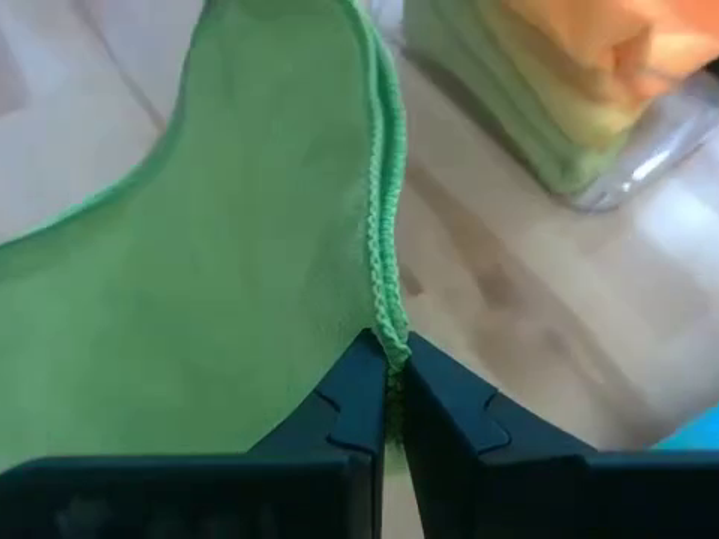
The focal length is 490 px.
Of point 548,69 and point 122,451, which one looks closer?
point 122,451

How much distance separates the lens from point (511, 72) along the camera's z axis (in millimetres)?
272

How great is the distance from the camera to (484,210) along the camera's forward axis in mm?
287

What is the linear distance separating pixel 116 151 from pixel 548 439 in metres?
0.303

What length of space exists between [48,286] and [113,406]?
0.077 m

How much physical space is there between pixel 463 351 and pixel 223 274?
126mm

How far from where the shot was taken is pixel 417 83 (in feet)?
1.079

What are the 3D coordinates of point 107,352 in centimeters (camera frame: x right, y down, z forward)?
(-12.3, 4.0, 23.4)

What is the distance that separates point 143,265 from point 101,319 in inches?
1.32

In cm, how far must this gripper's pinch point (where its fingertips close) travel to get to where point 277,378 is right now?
11.3

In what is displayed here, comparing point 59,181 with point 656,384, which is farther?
point 59,181

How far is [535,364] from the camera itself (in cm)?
24.8

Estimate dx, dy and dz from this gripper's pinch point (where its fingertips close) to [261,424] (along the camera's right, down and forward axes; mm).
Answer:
(-52, 48, 98)

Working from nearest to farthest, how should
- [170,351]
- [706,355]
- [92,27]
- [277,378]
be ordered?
[277,378], [170,351], [706,355], [92,27]

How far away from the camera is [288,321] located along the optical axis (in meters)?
0.203

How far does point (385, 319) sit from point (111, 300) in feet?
0.644

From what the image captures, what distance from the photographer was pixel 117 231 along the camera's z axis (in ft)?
0.862

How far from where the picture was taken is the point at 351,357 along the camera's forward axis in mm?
90

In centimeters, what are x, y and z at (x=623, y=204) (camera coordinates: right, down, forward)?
(15.9, -3.9, 29.2)

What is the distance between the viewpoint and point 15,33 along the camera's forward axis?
33.4 centimetres

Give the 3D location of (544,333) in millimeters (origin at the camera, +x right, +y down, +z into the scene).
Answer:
(97, 33, 255)

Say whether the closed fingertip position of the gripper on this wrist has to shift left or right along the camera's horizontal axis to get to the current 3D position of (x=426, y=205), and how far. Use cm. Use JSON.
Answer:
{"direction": "right", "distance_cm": 2.9}

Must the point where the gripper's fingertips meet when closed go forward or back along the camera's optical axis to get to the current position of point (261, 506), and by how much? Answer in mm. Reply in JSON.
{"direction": "back", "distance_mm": 74}

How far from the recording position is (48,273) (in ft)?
0.829

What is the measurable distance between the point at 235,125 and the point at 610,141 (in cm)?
19.1

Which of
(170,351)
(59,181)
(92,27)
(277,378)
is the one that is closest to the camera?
(277,378)

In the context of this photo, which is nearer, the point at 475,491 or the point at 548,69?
the point at 475,491
